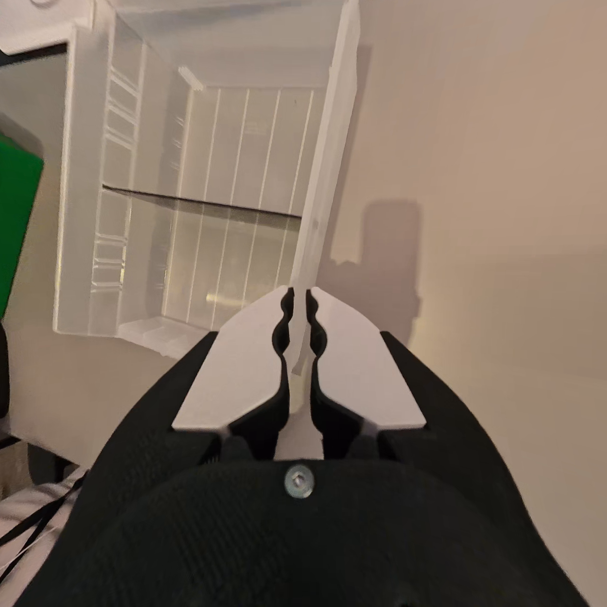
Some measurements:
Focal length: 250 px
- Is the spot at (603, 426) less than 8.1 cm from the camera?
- No
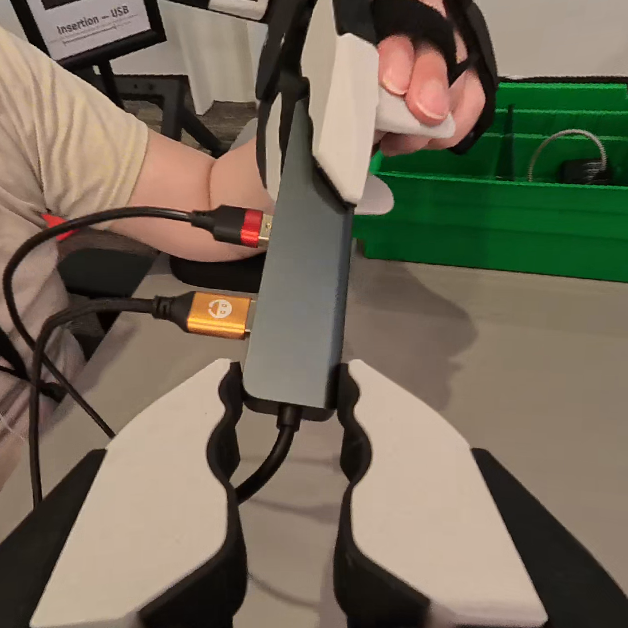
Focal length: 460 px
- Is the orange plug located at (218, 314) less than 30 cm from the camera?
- Yes
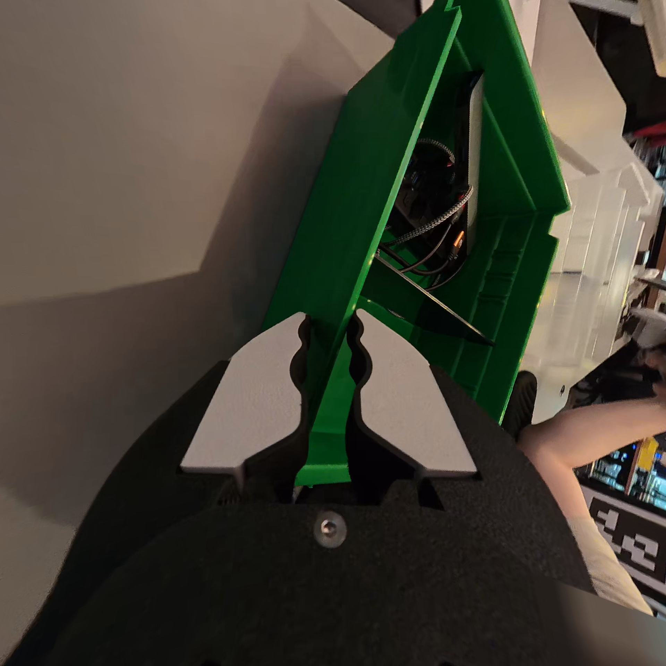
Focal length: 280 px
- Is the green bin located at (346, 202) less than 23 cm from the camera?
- Yes
